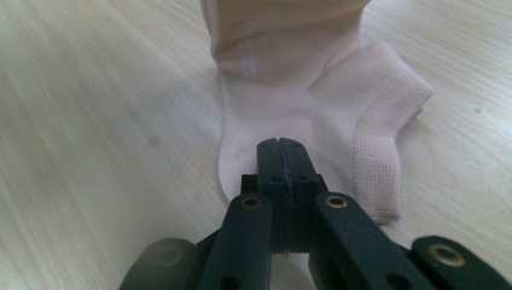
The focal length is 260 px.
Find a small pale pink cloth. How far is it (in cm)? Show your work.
Position in the image: (324, 92)
Edge pixels: (225, 111), (418, 111)
Span in the image = 418 - 225 = 193 px
True span ≈ 8.4 cm
Distance = focal length · true span / span in the image = 260 · 8.4 / 193 = 11.3 cm
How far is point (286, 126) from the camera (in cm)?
11.2
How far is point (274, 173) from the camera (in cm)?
7.7
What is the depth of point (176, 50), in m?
0.167
